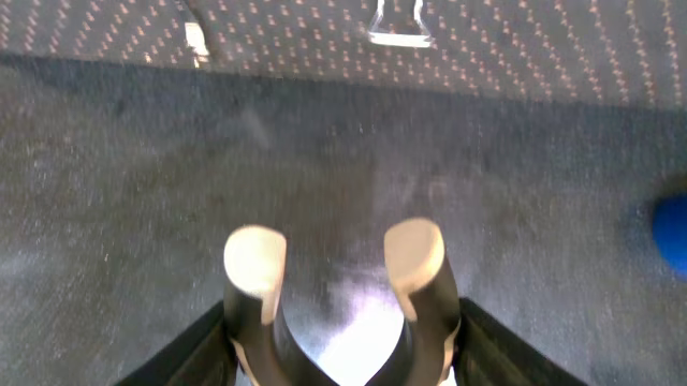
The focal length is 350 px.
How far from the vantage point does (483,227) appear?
0.335m

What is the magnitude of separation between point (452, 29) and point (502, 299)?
243 mm

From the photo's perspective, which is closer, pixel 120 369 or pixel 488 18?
pixel 488 18

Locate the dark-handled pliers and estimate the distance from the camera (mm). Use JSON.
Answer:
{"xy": [256, 281], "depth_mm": 73}

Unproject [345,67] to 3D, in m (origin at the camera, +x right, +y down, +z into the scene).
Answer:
(0.009, -0.125, 0.341)

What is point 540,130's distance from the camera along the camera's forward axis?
0.357m

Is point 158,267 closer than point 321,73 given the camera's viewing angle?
Yes

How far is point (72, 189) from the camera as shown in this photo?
0.344 metres

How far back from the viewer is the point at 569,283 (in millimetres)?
325

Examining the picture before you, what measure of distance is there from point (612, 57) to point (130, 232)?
45.8 cm

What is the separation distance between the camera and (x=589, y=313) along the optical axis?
31.9 centimetres

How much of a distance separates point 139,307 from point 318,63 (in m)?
0.287

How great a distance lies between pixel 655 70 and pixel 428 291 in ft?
1.186

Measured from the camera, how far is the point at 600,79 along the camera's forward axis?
0.316 meters

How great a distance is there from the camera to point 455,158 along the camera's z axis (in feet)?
1.146

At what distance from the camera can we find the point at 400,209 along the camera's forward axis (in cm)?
33.8

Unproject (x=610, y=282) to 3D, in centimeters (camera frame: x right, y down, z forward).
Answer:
(25.9, 8.4, 32.5)

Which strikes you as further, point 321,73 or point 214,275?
point 321,73
